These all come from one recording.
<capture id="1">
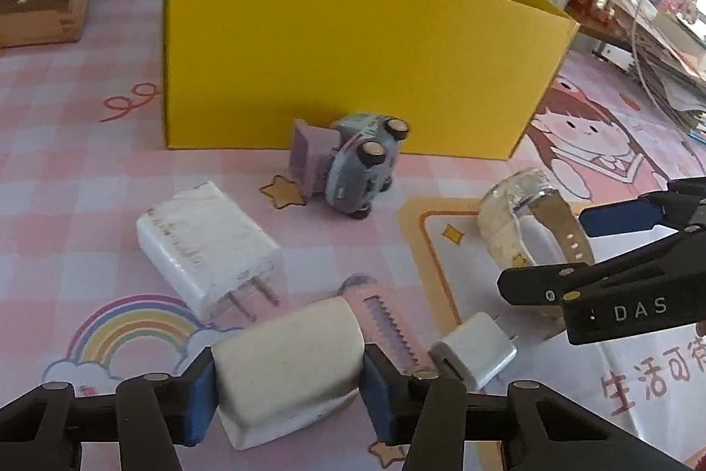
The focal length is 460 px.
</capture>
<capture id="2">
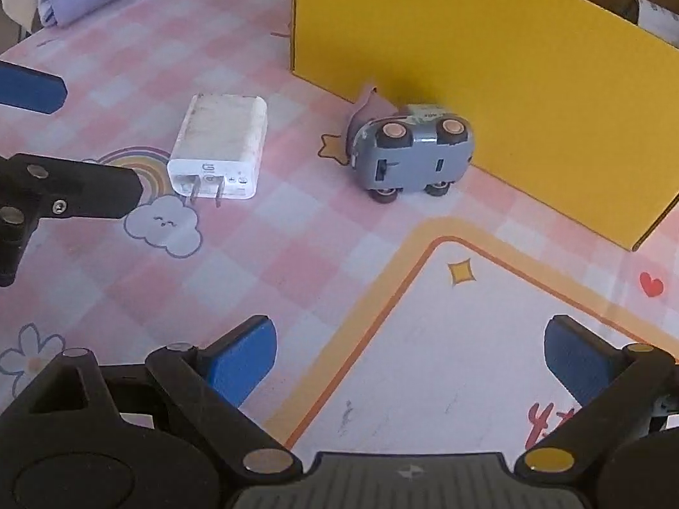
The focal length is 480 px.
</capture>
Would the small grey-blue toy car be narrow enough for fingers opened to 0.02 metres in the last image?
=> No.
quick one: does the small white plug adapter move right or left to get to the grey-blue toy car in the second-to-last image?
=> left
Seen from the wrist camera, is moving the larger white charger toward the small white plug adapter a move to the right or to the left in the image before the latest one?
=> right
